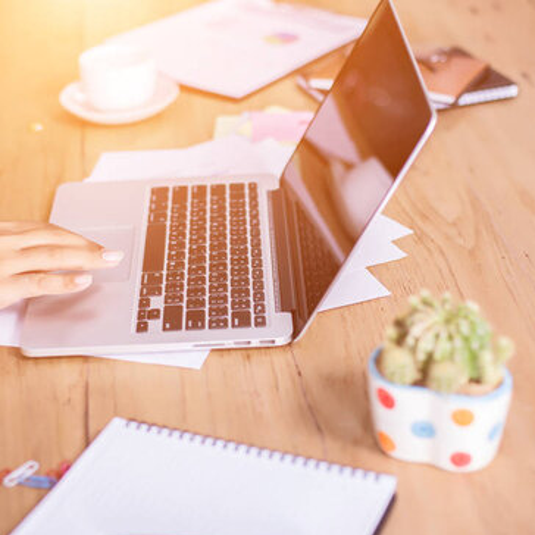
### camera to the polka dot flower pot at (438,422) distance pls
1.01 m.

### Longest dimension, the polka dot flower pot at (438,422) vs the white saucer: which is greater?
The white saucer.

### Depth reading at the white saucer?
1.60 m.

